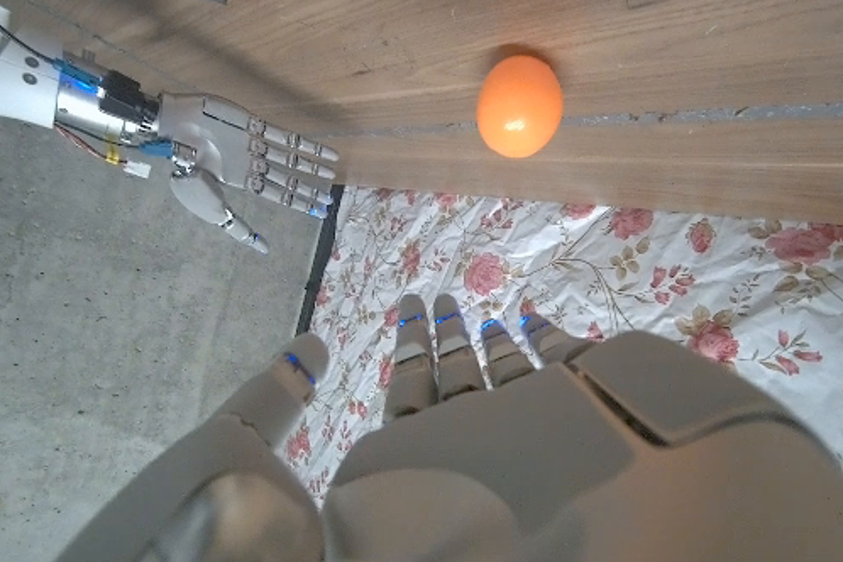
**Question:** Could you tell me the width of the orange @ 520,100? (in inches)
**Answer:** 2.8in

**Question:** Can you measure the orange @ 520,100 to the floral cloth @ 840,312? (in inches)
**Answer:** 18.1in

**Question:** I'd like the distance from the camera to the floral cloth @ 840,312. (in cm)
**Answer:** 44.8cm

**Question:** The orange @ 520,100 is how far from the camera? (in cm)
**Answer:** 30.7cm

